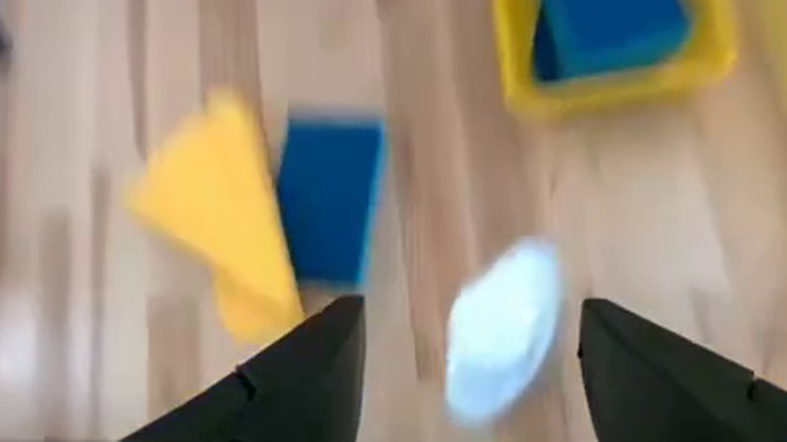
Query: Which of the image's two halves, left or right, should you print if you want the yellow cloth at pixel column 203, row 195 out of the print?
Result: right
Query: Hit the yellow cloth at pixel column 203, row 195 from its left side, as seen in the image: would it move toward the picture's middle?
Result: yes
